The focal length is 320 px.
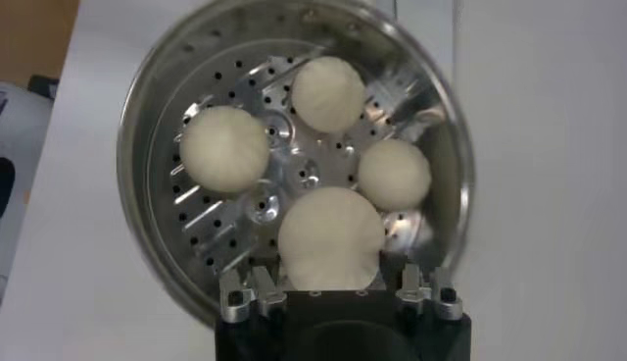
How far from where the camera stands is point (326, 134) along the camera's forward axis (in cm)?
34.0

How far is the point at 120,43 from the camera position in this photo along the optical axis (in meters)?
0.432

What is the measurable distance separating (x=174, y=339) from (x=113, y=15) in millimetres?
435

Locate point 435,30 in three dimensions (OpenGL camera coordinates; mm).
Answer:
(222, 288, -595)

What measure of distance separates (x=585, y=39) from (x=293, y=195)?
16.15 inches

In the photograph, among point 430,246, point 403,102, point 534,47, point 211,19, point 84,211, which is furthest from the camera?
point 534,47

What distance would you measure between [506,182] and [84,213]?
56.5cm

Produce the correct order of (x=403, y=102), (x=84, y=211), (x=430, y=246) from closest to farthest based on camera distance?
(x=430, y=246) → (x=403, y=102) → (x=84, y=211)

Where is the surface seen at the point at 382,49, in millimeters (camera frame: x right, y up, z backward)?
(67, 137, -323)

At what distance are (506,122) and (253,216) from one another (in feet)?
1.340

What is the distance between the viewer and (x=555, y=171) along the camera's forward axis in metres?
0.404

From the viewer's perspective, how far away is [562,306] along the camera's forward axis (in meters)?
0.368

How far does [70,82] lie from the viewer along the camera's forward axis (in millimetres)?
407

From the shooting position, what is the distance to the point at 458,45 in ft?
1.979

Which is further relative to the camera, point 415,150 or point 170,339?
point 170,339

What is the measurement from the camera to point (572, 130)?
0.392m

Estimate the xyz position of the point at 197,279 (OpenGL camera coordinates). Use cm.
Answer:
(-10.0, -7.8, -27.2)

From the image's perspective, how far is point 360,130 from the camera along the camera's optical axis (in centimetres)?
35.2

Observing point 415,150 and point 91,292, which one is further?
point 91,292

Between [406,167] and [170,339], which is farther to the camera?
[170,339]

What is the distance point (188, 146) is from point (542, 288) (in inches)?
17.07

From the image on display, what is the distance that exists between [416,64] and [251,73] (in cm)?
16.4

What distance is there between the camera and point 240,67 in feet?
1.054
